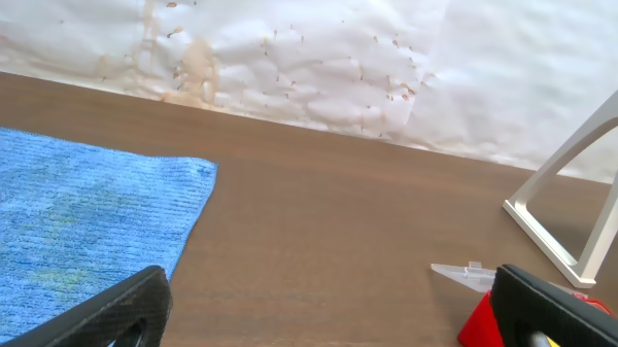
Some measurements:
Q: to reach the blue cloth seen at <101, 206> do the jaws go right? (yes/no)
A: No.
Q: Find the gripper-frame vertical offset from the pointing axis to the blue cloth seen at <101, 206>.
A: 11.0 cm down.
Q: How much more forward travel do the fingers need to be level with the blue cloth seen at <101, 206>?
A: 18.8 cm.
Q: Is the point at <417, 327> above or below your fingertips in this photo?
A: Below.
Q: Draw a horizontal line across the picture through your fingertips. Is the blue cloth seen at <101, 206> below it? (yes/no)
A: No.
